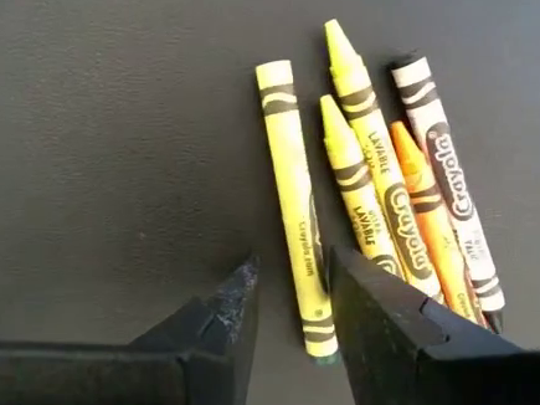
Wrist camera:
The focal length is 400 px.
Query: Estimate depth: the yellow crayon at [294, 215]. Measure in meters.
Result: Around 0.101 m.
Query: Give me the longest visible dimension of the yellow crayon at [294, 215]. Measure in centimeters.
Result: I'd guess 8.0 cm.
